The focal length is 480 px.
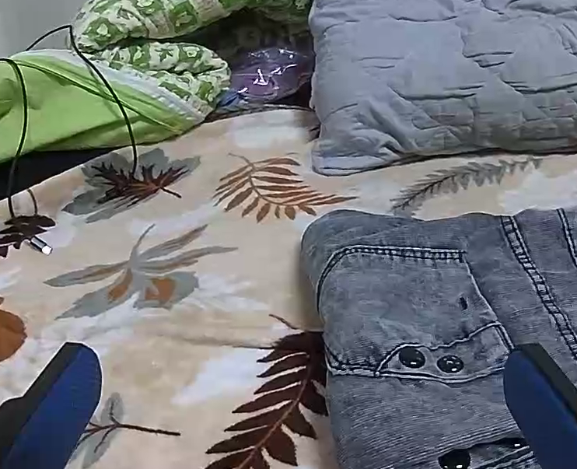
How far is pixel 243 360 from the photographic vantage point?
311 mm

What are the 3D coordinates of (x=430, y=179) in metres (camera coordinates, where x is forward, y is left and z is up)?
(0.524, -0.161, 0.062)

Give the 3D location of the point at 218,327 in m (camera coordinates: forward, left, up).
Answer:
(0.334, 0.050, -0.066)

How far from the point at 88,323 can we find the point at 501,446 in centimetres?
30.3

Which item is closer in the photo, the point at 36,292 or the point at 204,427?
the point at 204,427

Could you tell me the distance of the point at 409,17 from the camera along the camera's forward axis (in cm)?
55.4

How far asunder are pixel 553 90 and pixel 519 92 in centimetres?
4.4

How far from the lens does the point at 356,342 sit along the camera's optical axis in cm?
25.0

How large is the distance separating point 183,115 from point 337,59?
21.0 cm

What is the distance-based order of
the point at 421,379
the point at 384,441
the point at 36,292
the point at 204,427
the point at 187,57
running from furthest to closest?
the point at 187,57 → the point at 36,292 → the point at 204,427 → the point at 421,379 → the point at 384,441

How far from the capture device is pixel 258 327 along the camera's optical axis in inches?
13.17

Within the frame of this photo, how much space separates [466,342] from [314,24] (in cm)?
50.9

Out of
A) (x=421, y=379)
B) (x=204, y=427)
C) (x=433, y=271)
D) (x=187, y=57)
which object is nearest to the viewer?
(x=421, y=379)

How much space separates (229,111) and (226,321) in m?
0.41

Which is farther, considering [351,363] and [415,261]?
[415,261]

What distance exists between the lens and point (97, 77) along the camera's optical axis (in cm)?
53.4

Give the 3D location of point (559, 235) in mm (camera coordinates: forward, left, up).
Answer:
(307, -196, -2)

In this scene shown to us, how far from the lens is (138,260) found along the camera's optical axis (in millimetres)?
430

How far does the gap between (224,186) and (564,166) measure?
40.8 cm

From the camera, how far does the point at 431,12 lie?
551 millimetres

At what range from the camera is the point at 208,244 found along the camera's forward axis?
43.6 centimetres

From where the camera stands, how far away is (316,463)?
0.789 ft

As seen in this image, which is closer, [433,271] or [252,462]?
[252,462]
